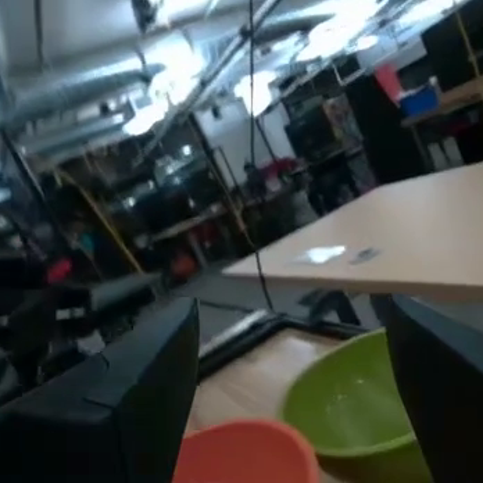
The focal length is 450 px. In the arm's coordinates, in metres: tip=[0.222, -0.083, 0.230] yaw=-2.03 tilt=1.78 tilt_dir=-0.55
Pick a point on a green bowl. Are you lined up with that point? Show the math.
Green bowl: at (357, 394)
Spot straight below the gripper: below the image
Error right in the image ≈ 0.016 m
Error up in the image ≈ 0.335 m
Image right, in the arm's axes = (cos(yaw), sin(yaw)) = (cos(-2.03), sin(-2.03)) = (-0.443, -0.896)
Image up, in the arm's axes = (-sin(yaw), cos(yaw)) = (0.896, -0.443)
Move = error right · image right + error up · image up = 0.016 · (-0.443, -0.896) + 0.335 · (0.896, -0.443) = (0.293, -0.163) m
Target = tip + move = (0.222, -0.083) + (0.293, -0.163) = (0.515, -0.246) m
Distance to move = √(0.293² + (-0.163)²) = 0.335 m
Lined up (within 0.02 m)? 0.335 ≥ 0.02, so no
